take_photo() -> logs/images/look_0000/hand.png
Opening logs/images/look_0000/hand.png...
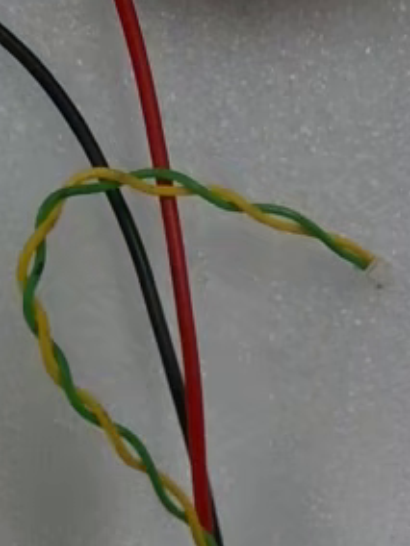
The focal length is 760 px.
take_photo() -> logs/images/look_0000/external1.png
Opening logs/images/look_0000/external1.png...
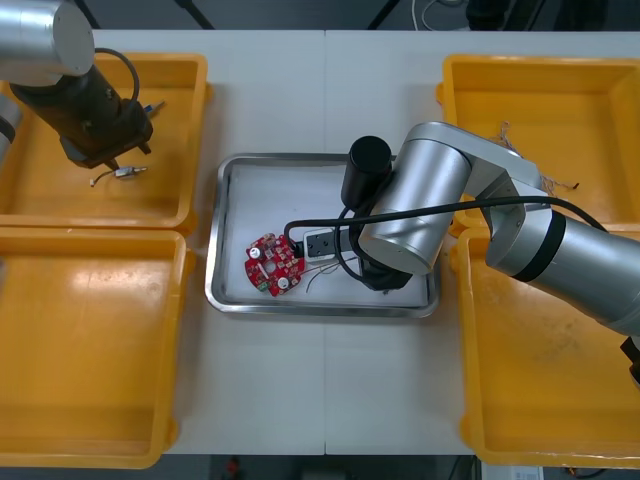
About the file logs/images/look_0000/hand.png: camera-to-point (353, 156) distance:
10.2 cm
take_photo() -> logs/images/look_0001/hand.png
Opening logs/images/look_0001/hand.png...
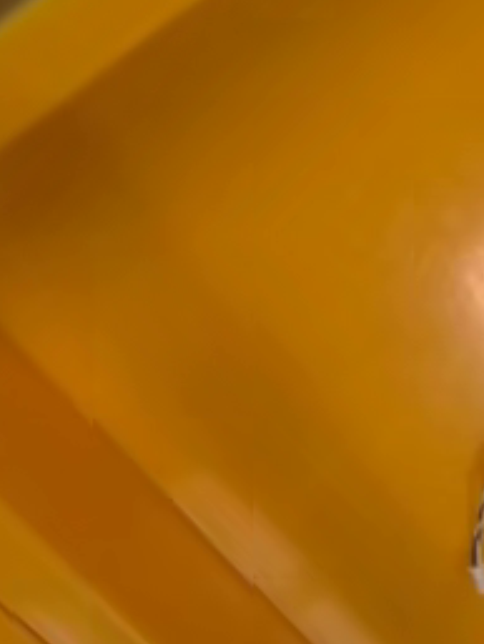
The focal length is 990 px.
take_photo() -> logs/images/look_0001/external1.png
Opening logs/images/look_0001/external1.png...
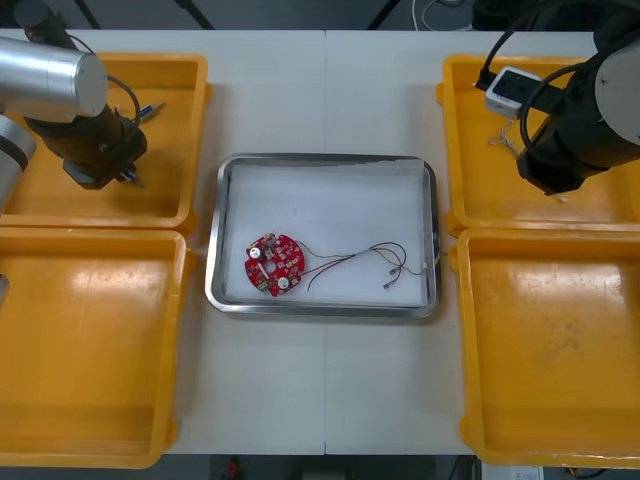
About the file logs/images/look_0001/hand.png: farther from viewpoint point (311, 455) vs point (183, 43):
point (311, 455)
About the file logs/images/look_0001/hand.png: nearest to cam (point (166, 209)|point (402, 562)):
point (166, 209)
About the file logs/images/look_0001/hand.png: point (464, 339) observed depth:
27.2 cm
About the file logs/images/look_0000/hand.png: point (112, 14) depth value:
9.8 cm
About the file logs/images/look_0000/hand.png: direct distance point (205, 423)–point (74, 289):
2.6 cm
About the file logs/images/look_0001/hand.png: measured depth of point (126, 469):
26.4 cm
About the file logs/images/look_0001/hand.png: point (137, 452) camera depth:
26.8 cm
